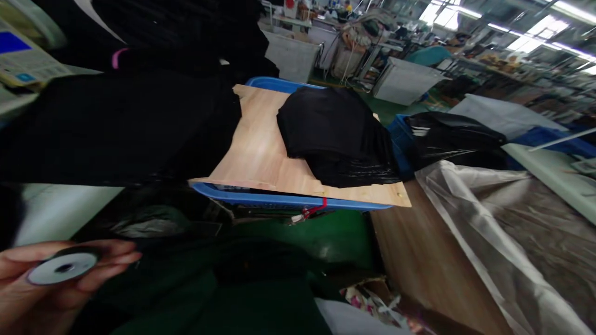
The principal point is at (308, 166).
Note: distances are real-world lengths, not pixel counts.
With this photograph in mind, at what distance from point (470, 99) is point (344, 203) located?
181.9cm

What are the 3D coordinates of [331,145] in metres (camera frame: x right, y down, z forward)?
(0.050, -0.061, 0.313)

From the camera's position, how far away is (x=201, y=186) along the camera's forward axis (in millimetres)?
273

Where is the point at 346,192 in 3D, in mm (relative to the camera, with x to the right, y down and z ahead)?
(83, 77, 323)

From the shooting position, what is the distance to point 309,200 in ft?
0.989

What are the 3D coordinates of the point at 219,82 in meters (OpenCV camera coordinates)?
(-0.228, -0.285, 0.369)

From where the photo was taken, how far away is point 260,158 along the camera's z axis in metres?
0.336

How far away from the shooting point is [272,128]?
1.332 feet

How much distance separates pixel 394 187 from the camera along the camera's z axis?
1.205 feet

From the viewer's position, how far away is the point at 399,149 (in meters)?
1.245

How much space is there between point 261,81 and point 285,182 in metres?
0.594

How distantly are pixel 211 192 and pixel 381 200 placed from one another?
355mm

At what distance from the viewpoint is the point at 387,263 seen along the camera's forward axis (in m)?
0.744

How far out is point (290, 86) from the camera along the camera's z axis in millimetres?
673

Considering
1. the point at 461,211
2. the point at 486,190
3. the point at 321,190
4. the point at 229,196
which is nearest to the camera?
the point at 229,196

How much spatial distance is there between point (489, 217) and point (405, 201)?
34.5cm

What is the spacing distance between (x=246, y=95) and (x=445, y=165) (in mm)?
806

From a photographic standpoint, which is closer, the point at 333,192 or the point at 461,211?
the point at 333,192

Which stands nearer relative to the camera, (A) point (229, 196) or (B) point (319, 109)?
(A) point (229, 196)

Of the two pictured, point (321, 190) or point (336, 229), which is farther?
point (336, 229)

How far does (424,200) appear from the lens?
2.107 feet

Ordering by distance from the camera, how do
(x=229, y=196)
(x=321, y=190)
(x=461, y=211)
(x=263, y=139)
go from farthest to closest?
(x=461, y=211) → (x=263, y=139) → (x=321, y=190) → (x=229, y=196)

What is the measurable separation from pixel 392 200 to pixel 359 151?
17.1 cm
